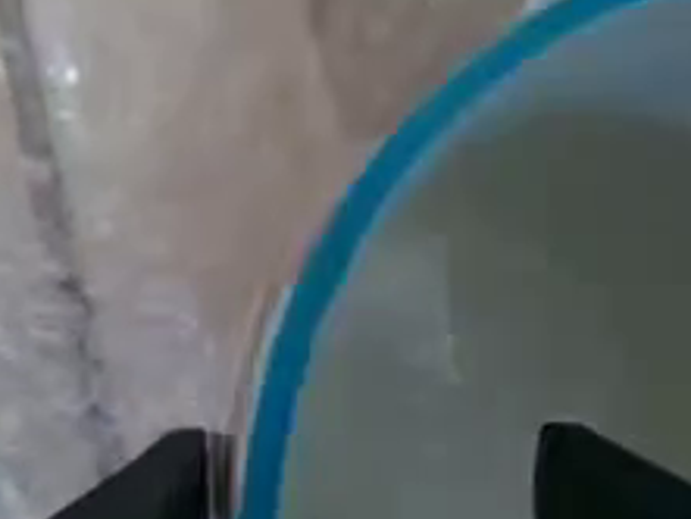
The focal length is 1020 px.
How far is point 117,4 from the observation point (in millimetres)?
157

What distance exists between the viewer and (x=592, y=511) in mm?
90

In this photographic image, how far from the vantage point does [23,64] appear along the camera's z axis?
6.07 inches

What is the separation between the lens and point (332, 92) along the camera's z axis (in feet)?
0.532

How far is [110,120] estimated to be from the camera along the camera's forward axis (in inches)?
6.14

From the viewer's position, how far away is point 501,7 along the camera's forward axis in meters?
0.168

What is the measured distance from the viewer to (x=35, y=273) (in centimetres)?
15.2

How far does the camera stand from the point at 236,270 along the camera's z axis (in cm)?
15.8

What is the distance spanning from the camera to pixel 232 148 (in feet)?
0.521
